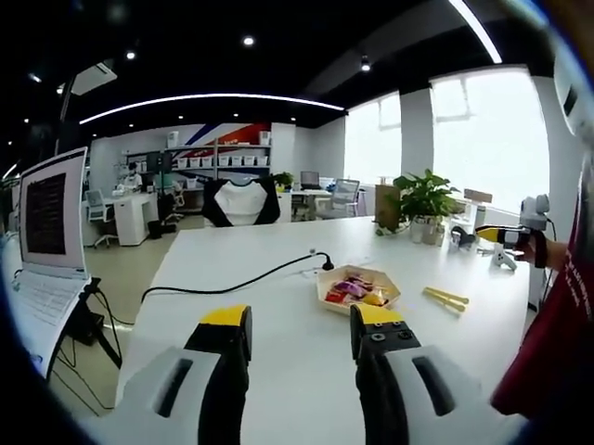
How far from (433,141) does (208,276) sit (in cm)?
285.9

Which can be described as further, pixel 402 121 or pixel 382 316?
pixel 402 121

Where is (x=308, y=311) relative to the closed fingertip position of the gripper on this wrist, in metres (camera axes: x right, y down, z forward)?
(0.015, 0.145, 0.264)

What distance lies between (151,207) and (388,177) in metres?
4.335

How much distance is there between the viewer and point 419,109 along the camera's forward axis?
214.4cm

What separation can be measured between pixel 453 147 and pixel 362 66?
1582 mm

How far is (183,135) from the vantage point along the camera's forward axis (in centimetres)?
405.9

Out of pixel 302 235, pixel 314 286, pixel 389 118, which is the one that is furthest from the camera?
pixel 389 118

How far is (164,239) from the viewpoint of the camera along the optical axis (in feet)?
8.834

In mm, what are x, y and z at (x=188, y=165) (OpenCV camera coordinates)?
(-2809, -1350, 4098)

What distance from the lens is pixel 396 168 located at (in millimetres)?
2853

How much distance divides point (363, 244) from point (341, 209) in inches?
80.57

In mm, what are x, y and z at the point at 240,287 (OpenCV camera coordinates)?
(-158, 173, 460)

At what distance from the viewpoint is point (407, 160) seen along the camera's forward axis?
2547 mm

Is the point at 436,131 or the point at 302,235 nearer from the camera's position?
the point at 302,235

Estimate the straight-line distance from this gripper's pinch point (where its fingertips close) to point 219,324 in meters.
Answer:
0.058

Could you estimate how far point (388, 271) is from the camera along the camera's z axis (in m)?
0.568

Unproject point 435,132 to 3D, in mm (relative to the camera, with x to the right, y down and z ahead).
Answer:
(1826, -1210, 2022)

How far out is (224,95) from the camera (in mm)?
2697

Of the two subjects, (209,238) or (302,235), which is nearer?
(209,238)

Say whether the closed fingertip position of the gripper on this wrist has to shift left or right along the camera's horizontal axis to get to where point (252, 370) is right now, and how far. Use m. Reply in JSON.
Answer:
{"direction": "left", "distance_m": 0.074}

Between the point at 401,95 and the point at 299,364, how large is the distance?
349.4cm

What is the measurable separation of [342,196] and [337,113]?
250.2 centimetres

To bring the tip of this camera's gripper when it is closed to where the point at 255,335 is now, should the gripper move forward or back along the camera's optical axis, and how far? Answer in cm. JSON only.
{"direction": "forward", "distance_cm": 18.3}

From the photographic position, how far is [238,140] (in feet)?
14.984

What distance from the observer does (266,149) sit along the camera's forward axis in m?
4.776

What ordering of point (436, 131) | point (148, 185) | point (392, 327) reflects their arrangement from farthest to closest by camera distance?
point (148, 185), point (436, 131), point (392, 327)
